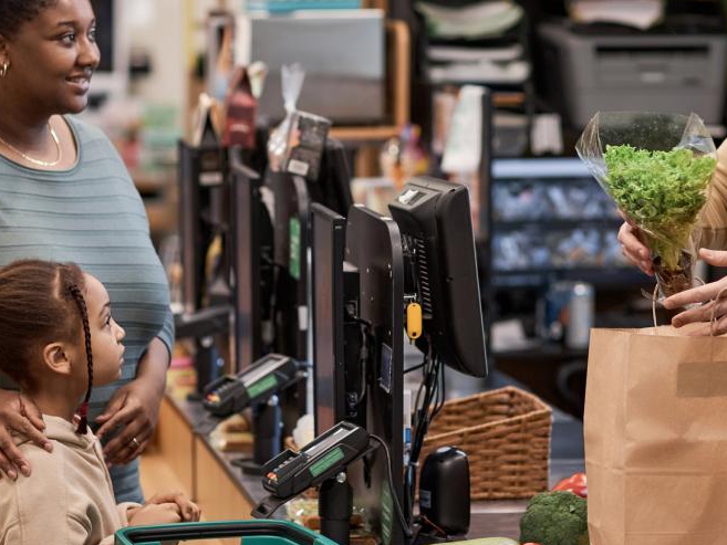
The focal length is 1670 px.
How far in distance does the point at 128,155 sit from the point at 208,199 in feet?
18.6

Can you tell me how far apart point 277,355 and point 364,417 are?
2.06 ft

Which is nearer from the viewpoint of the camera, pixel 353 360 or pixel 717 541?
pixel 717 541

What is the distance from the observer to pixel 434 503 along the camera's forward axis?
8.70 ft

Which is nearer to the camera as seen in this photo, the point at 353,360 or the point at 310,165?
the point at 353,360

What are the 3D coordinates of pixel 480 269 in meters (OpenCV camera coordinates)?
(0.35, -0.01, 5.01)

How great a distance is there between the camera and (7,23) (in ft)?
8.96

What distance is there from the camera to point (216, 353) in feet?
13.5

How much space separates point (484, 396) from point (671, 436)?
0.95 metres

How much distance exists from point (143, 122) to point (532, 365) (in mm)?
4966

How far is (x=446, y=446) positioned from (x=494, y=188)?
118 inches

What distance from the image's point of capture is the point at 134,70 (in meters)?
10.6

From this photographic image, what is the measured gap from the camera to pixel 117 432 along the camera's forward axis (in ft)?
8.90

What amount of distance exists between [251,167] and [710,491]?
6.97 ft

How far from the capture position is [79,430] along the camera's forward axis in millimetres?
2463

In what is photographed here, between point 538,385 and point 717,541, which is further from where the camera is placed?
point 538,385

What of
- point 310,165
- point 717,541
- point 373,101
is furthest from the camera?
point 373,101

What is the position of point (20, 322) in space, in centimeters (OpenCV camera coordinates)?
(-50, 7, 242)

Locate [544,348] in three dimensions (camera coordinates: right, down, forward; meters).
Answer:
(0.63, 0.26, 5.77)

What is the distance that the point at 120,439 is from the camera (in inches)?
107

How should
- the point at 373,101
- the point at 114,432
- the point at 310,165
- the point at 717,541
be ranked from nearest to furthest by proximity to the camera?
the point at 717,541, the point at 114,432, the point at 310,165, the point at 373,101

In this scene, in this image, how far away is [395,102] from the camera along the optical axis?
5416mm

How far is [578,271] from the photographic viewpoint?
19.3 feet
